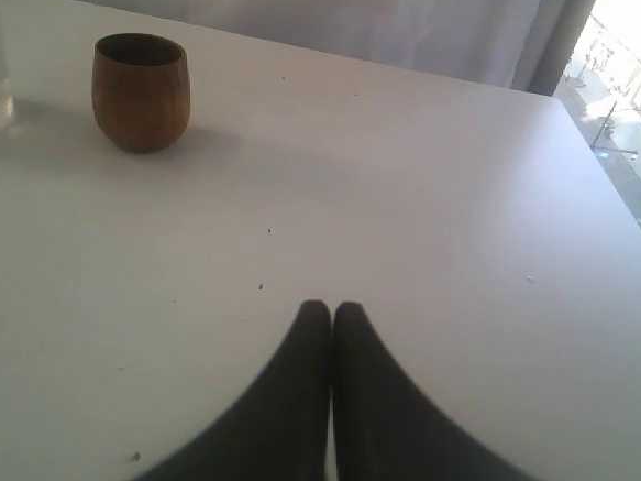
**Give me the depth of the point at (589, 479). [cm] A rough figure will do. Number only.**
28

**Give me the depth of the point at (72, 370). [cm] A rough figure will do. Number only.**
29

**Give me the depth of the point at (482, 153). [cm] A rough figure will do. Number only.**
55

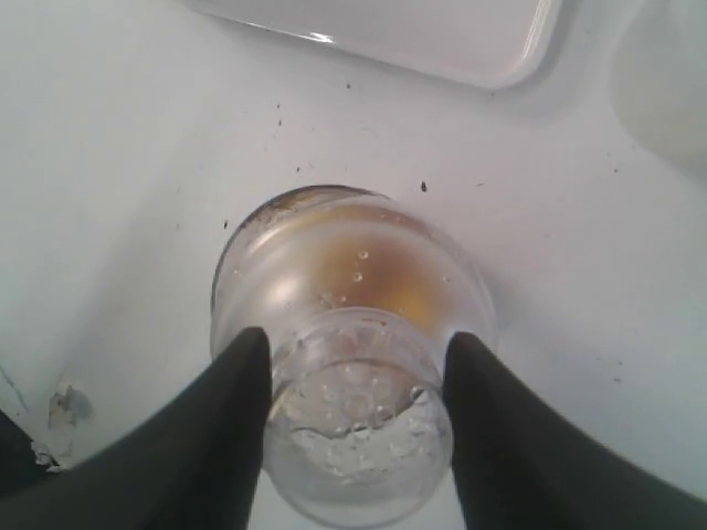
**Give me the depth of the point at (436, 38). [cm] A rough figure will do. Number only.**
32

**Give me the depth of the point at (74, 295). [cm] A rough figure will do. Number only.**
38

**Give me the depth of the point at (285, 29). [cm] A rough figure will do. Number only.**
34

